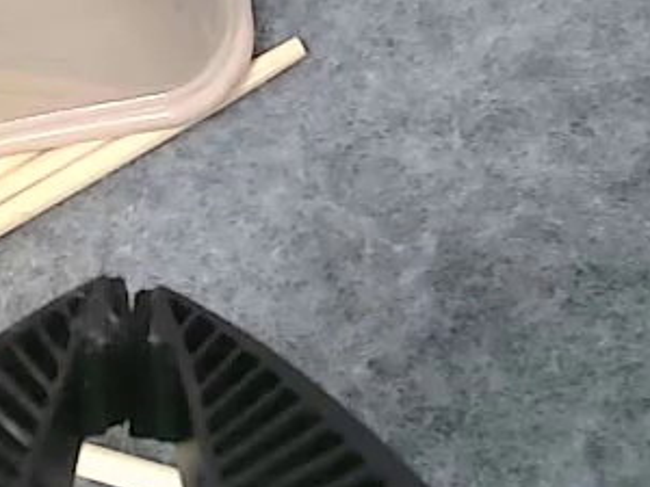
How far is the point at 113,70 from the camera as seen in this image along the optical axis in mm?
165

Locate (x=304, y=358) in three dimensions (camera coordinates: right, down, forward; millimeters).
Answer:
(-4, 20, 175)

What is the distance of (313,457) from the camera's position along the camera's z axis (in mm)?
99

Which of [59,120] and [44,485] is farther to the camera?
[59,120]

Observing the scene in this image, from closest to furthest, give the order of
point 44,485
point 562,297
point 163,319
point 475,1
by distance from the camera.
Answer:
point 44,485 < point 163,319 < point 562,297 < point 475,1

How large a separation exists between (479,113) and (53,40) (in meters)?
0.08

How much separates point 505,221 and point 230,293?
0.05 m

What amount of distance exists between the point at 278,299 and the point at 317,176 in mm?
25

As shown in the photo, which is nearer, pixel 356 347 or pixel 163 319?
pixel 163 319

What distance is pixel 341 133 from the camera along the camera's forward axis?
188 mm

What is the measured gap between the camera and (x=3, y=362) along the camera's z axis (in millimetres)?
110

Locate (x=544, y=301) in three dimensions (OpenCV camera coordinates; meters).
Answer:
(0.037, 0.010, 0.172)

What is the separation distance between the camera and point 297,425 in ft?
0.34

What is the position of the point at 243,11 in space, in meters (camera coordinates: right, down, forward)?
(-0.016, -0.046, 0.192)

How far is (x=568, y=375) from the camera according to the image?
0.17 metres

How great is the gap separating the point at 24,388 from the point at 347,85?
103 mm

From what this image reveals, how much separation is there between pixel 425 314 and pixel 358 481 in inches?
3.19

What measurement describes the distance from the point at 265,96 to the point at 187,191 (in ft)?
0.08

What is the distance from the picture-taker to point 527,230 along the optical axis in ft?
0.58

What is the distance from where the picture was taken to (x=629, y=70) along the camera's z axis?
18.3cm

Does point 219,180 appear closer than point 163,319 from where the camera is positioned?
No

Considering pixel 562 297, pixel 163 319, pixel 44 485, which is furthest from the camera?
pixel 562 297

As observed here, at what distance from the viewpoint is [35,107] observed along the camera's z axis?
0.577 ft
